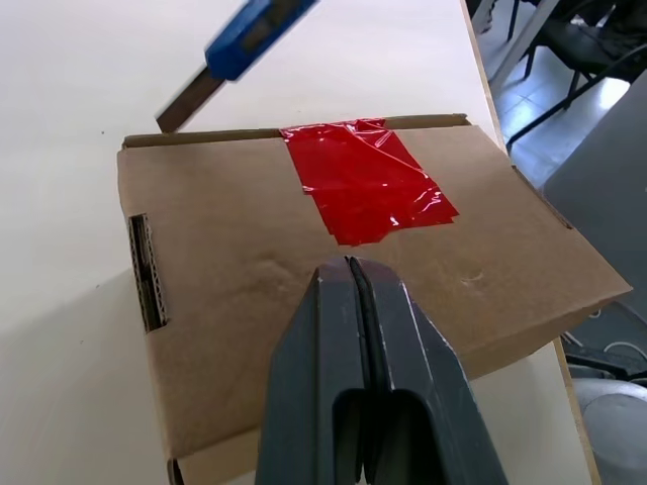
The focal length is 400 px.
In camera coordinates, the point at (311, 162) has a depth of 0.14 metres.
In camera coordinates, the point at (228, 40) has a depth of 0.13 metres.
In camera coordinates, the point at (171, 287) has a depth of 0.10 metres.
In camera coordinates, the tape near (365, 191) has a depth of 0.14 metres.
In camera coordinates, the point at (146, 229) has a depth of 0.11 metres.
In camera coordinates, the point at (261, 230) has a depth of 0.12 metres.
